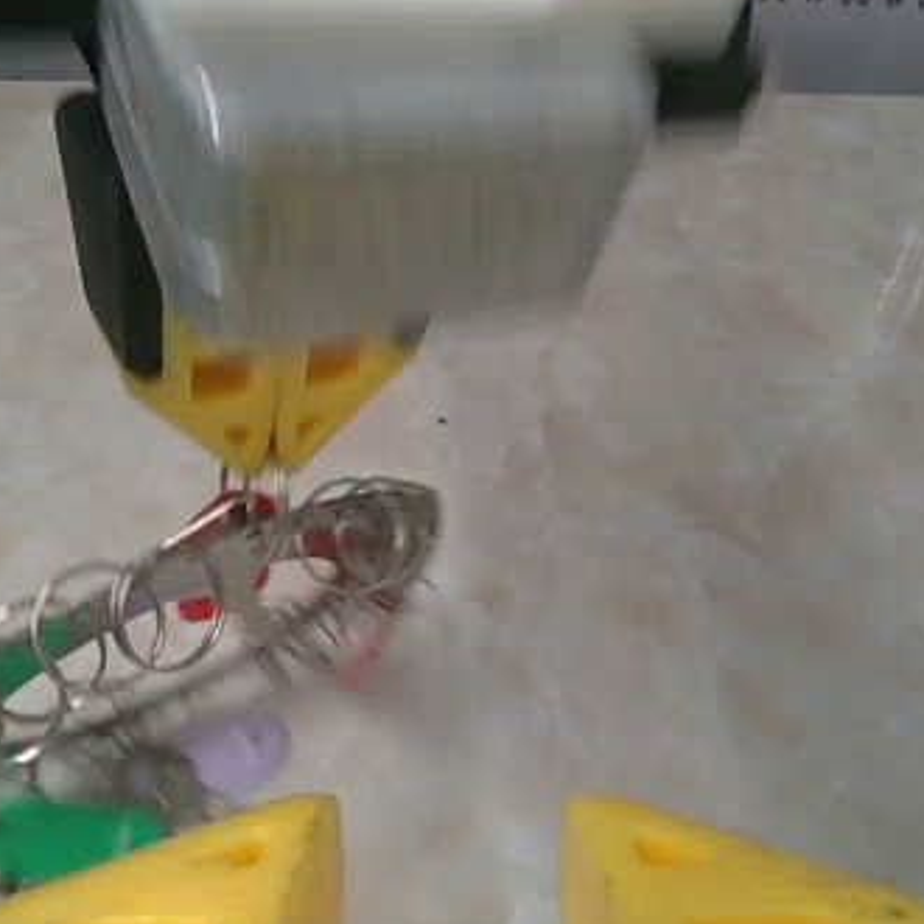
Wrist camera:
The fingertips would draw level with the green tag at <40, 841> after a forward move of 13.4 centimeters.
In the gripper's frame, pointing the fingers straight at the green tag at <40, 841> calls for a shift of 10.2 centimeters to the left and 13.9 centimeters down.
